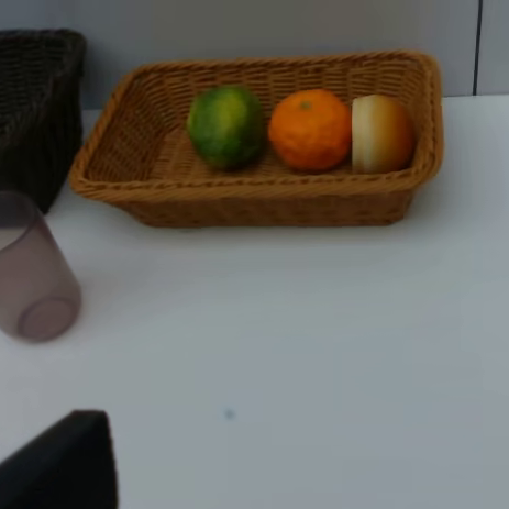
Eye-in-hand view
Determine whether the cup at pixel (29, 280) is within 20 inches of the end-effector fingertips. yes
if the hand moves 8.6 inches straight ahead, does it still fall short of the tan basket at pixel (266, 202) yes
Is the tan basket at pixel (266, 202) located at the right of the gripper, in this picture? no
